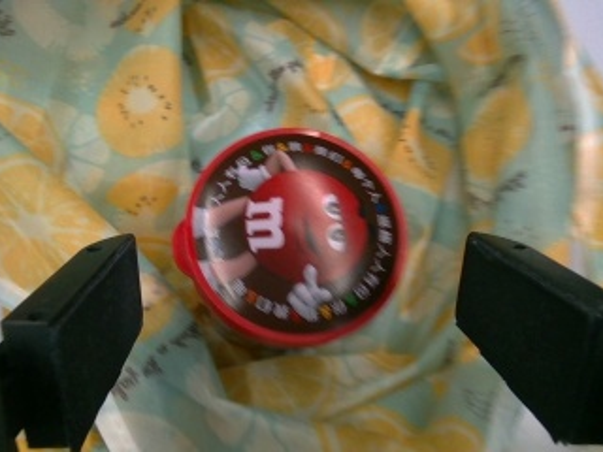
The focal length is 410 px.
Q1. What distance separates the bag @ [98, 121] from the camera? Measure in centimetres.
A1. 17.0cm

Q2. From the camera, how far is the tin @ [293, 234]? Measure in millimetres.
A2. 119mm

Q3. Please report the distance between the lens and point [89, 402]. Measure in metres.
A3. 0.067m

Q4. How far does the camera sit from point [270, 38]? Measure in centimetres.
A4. 19.6cm

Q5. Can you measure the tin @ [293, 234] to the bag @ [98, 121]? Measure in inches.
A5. 4.4in

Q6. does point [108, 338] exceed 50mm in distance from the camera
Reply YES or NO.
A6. YES

